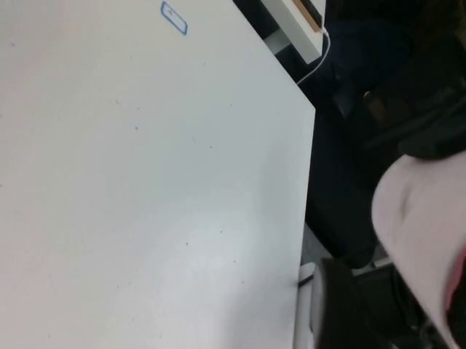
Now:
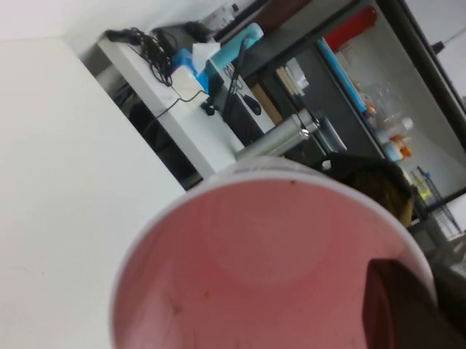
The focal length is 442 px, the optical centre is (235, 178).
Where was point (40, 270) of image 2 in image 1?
[8, 41]
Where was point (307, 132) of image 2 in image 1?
out of view
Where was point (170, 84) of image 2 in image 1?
out of view
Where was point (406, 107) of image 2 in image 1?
out of view
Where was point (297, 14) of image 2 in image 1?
out of view
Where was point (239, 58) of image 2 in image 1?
out of view
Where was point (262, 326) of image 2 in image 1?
out of view
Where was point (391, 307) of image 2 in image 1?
on the gripper
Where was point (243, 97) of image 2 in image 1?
out of view
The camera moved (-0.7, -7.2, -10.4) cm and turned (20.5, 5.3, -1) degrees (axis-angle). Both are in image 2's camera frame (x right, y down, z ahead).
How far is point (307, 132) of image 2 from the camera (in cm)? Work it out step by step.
Match in image 1: out of view, so can't triangulate
Estimated depth: about 115.6 cm
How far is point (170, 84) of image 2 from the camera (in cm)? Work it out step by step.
Match in image 1: out of view, so can't triangulate
Estimated depth: about 109.4 cm
